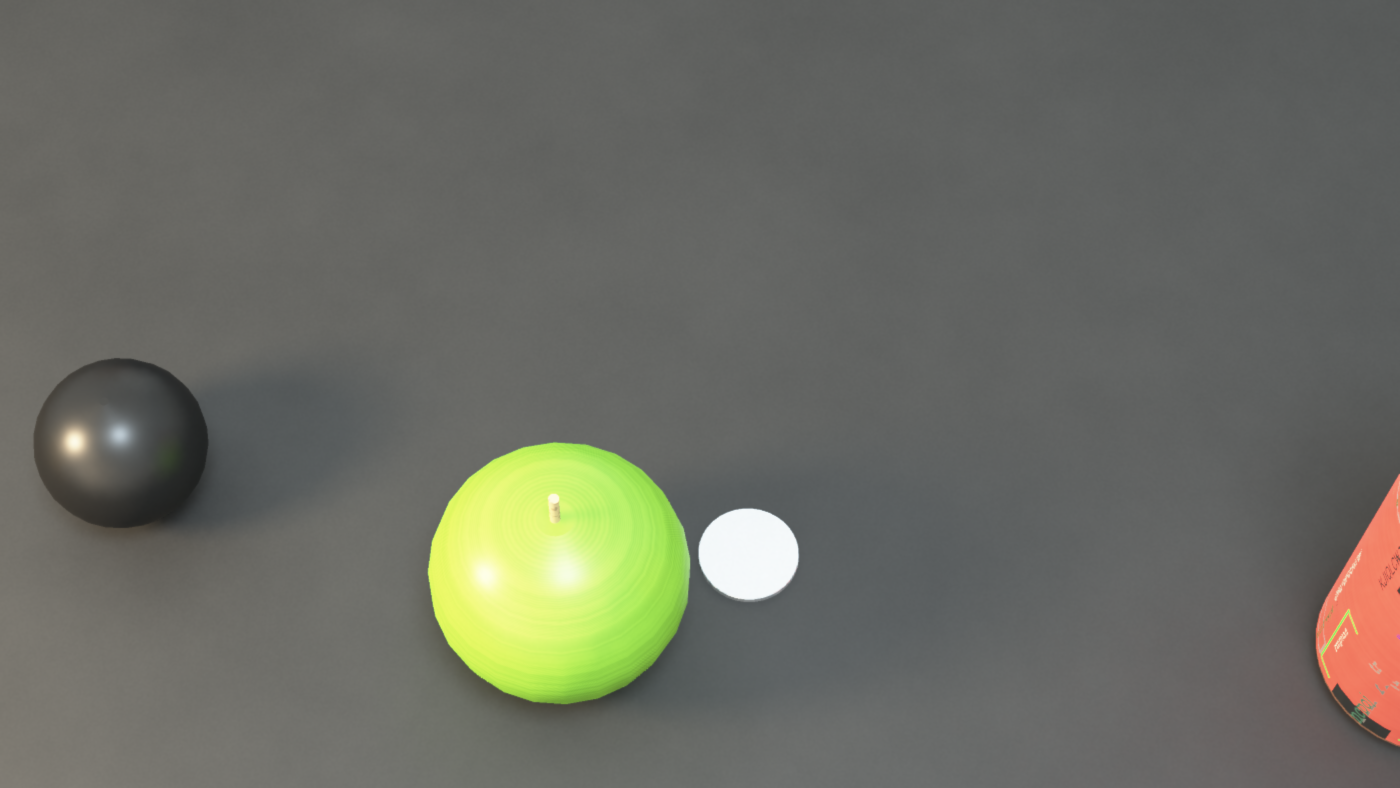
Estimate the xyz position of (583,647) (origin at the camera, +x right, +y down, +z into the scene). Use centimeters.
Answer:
(-2.7, 5.8, 54.3)

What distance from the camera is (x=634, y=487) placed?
1.822 ft

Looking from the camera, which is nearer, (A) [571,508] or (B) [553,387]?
(A) [571,508]

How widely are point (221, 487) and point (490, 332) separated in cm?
8.3

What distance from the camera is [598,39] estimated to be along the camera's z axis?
0.685 meters

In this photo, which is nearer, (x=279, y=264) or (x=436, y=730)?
(x=436, y=730)

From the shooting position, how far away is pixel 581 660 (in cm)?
54.4

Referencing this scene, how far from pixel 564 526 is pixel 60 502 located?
13.4 cm

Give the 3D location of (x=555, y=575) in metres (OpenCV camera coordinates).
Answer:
(-0.033, 0.041, 0.539)

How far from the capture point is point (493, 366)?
63.0cm

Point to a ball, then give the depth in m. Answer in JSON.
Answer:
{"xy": [120, 443], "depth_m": 0.572}

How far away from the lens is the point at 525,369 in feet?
2.066

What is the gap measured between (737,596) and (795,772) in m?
0.048

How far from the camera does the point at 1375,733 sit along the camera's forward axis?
1.892ft

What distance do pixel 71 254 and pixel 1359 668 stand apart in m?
0.356

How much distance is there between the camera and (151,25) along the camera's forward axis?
26.96 inches

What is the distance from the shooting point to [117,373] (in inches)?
22.86

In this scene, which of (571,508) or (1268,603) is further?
(1268,603)
